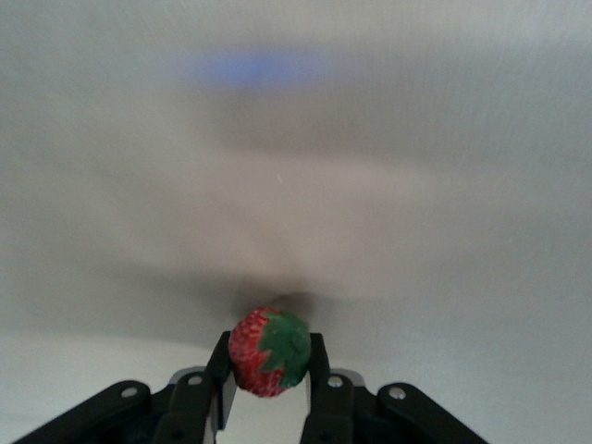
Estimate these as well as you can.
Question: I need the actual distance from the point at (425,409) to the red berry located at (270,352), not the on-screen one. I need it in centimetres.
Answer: My estimate is 5.1 centimetres.

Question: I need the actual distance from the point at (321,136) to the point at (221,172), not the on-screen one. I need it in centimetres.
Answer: My estimate is 3.6 centimetres.

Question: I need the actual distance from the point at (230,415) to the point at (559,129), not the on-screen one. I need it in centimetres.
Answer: My estimate is 19.5 centimetres.

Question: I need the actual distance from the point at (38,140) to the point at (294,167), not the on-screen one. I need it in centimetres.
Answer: My estimate is 8.6 centimetres.

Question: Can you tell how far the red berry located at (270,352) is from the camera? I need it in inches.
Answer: That's 4.8 inches.

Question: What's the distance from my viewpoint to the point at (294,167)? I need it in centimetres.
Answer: 12.2 centimetres, roughly.

